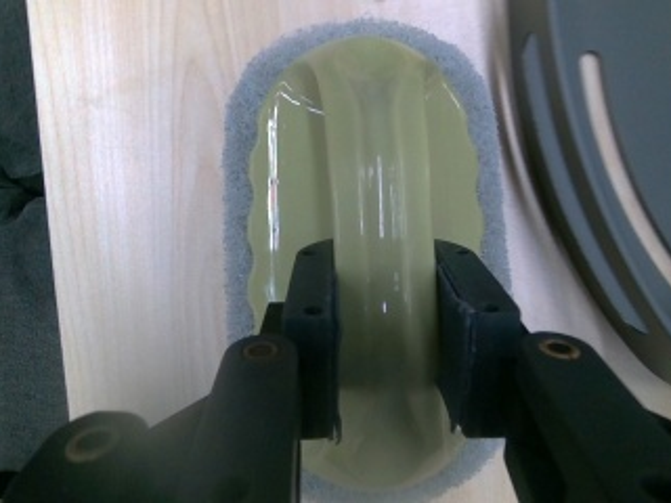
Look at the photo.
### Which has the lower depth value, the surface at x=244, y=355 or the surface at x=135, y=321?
The surface at x=244, y=355 is nearer.

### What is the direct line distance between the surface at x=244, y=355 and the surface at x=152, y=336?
approx 14.1 centimetres

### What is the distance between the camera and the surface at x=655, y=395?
17.9 centimetres.

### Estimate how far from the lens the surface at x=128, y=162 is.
About 19.4 centimetres from the camera.

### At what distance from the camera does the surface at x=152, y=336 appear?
Depth: 19.5 centimetres.

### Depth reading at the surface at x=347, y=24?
It's roughly 18.0 centimetres from the lens.

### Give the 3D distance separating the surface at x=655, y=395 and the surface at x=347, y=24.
About 19.2 centimetres.

